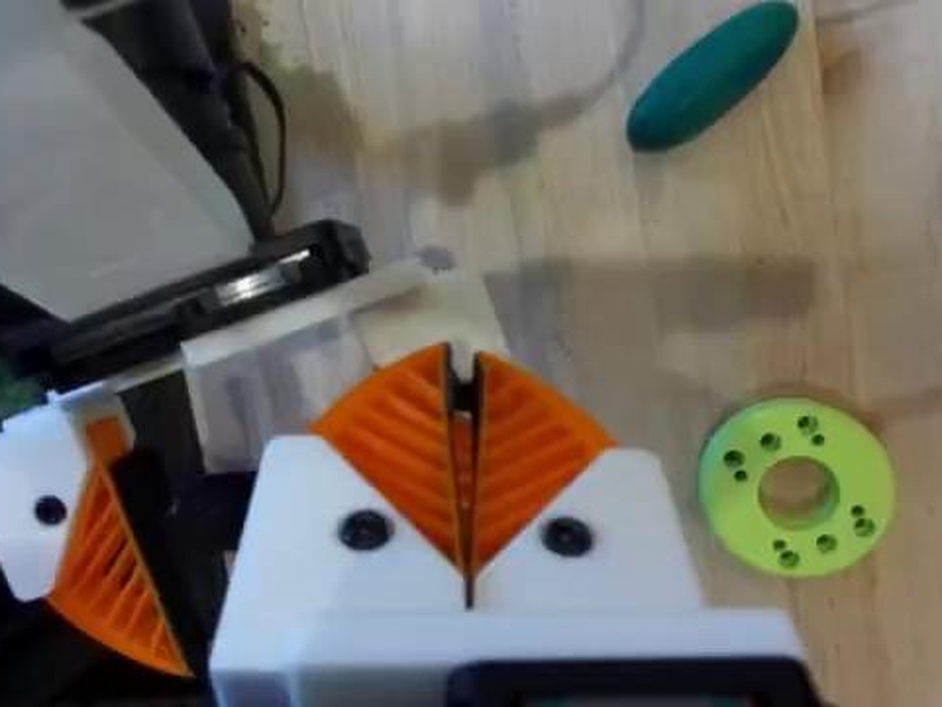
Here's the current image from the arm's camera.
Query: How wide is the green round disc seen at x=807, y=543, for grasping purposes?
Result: Roughly 9.0 cm.
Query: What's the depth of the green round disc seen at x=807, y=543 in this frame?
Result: Approximately 35.2 cm.
